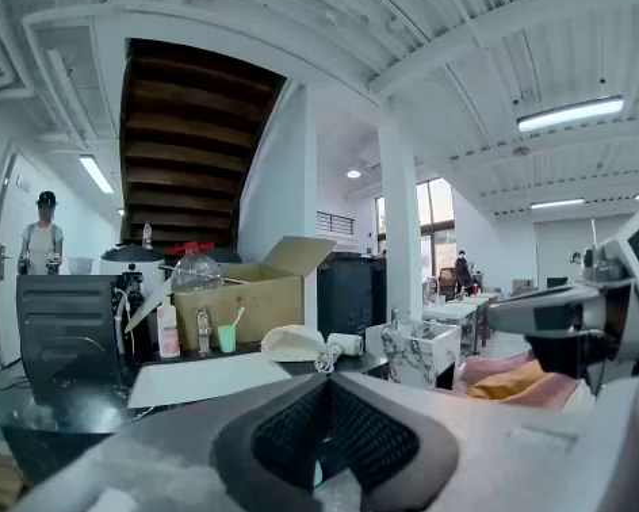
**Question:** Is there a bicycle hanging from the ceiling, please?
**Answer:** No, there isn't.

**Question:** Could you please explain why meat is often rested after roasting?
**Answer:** Resting lets the juices settle back into the meat, so it stays moist when sliced.

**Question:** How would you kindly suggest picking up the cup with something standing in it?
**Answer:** Grip it gently and keep it upright.

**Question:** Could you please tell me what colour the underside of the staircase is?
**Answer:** Dark brown

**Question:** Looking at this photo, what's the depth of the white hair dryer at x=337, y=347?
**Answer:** 2.1ft.

